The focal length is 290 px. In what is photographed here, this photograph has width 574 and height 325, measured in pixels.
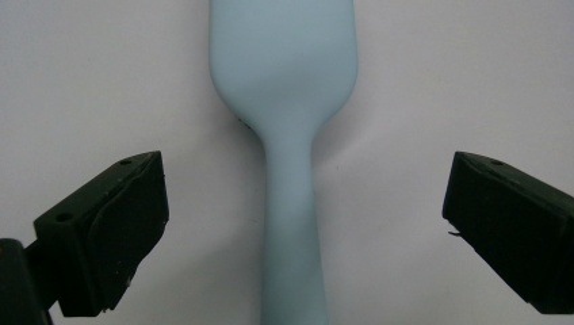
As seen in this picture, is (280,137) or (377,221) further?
(377,221)

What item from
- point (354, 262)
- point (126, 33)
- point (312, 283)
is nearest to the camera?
point (312, 283)

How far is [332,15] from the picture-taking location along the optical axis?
0.464 feet

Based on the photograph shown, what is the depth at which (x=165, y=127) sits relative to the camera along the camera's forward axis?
0.517 feet

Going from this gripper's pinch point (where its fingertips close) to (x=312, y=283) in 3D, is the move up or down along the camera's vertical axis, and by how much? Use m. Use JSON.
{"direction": "down", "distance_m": 0.046}

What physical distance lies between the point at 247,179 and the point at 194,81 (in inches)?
2.52

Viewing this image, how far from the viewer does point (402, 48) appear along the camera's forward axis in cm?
18.3

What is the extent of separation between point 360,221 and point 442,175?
5.5 centimetres

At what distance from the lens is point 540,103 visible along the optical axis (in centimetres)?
18.1

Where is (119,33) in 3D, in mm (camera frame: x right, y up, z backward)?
(-97, 75, -170)

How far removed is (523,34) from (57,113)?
0.288m

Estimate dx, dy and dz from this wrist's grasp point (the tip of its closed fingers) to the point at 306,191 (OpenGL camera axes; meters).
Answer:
(-0.002, -0.010, -0.014)

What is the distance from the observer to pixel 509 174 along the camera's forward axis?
2.98 inches

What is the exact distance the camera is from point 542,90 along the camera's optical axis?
7.23 inches

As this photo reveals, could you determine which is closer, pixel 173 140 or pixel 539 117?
pixel 173 140

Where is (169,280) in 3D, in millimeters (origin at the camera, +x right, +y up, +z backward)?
(-56, -56, -139)

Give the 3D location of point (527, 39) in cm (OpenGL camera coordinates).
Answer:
(15.9, 8.1, -19.3)

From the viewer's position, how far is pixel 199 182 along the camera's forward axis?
0.152 metres

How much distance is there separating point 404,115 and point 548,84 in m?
0.101

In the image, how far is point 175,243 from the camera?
14.3cm

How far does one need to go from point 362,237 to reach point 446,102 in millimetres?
97

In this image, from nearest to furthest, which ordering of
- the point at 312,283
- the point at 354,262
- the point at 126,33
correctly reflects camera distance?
1. the point at 312,283
2. the point at 354,262
3. the point at 126,33

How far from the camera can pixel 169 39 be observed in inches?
6.74

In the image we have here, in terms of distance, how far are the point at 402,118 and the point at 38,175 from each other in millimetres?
196

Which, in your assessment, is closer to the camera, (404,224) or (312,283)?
(312,283)

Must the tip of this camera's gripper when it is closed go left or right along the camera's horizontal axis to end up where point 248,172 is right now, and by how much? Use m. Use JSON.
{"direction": "left", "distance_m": 0.030}

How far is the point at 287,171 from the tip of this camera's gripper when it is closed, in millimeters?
18
